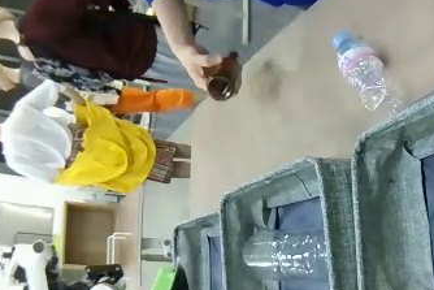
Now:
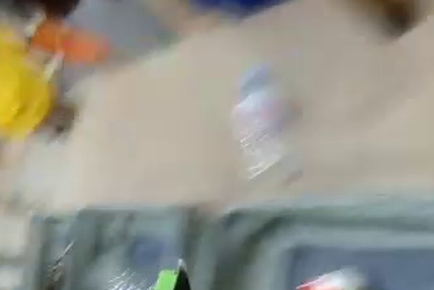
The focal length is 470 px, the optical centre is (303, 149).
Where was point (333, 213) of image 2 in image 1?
out of view
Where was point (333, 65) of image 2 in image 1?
[407, 4]
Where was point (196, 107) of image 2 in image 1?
[301, 84]
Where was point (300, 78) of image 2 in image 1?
[384, 25]
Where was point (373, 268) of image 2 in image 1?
out of view
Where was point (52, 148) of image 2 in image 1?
[167, 191]
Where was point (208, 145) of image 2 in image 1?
[321, 110]
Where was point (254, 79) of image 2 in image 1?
[345, 38]
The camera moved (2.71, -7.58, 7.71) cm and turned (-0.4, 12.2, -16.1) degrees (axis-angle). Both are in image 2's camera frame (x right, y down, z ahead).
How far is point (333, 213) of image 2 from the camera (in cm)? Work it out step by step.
Same point in image 1: out of view, so can't triangulate
Depth: about 42.4 cm
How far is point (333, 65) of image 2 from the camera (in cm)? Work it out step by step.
Same point in image 1: (407, 4)
Lens distortion: too large to triangulate
Depth: about 57.7 cm
